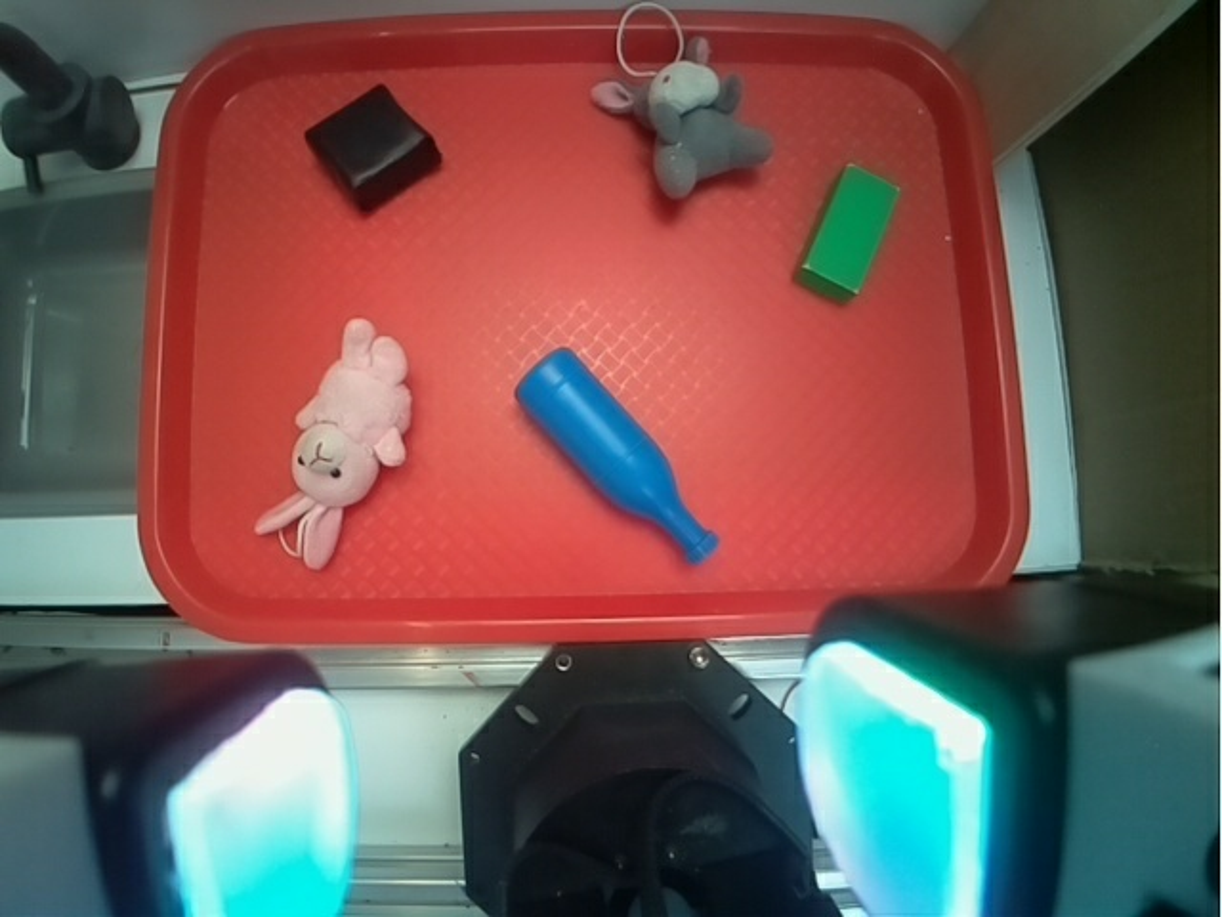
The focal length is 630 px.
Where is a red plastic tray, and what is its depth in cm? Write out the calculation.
Pixel: (917, 497)
Edge pixels: (145, 336), (1010, 316)
Apparent span = sqrt((1010 - 145)^2 + (336 - 316)^2) = 865 px
Actual span: about 41.8 cm
Depth = focal length * actual span / apparent span = 630 * 41.8 / 865 = 30.4 cm
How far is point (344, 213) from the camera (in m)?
0.309
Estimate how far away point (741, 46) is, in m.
0.314
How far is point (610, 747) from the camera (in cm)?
23.3
